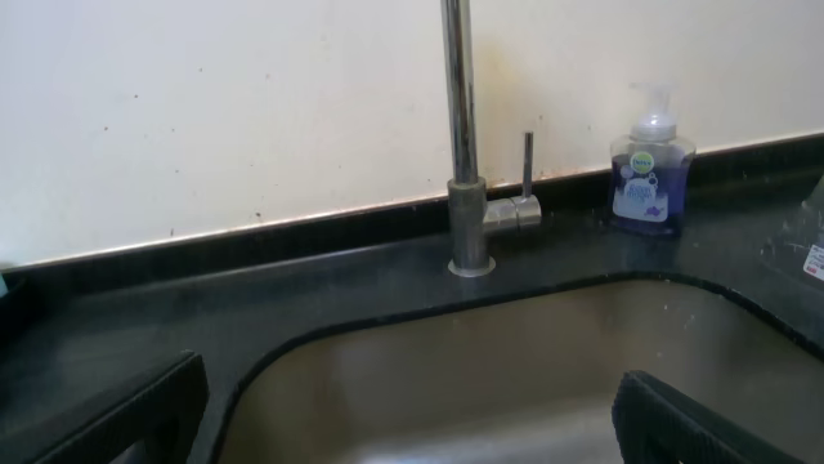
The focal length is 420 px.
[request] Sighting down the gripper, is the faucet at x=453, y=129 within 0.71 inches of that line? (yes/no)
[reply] No.
